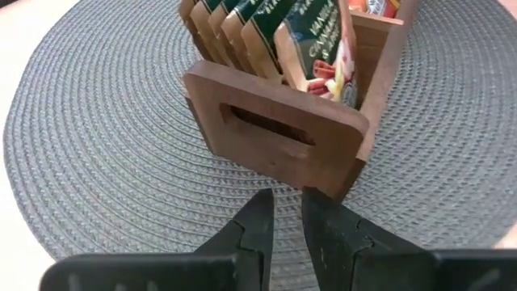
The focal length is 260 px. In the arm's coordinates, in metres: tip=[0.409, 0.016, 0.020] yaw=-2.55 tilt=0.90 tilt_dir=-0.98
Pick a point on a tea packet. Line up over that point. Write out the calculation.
Tea packet: at (315, 35)
Spot straight below the gripper: (281, 213)
Gap right in the image ≈ 0.009 m
Gap up in the image ≈ 0.044 m
Image right, in the arm's axes = (cos(yaw), sin(yaw)) = (cos(-2.55), sin(-2.55)) = (-0.830, -0.558)
Image up, in the arm's axes = (-sin(yaw), cos(yaw)) = (0.558, -0.830)
Move = gap right × image right + gap up × image up = 0.009 × (-0.830, -0.558) + 0.044 × (0.558, -0.830) = (0.017, -0.042) m
Target = tip + move = (0.409, 0.016) + (0.017, -0.042) = (0.426, -0.026) m
Length of the move = √(0.017² + (-0.042)²) = 0.045 m
Lined up already (within 0.02 m)? 0.045 ≥ 0.02, so no
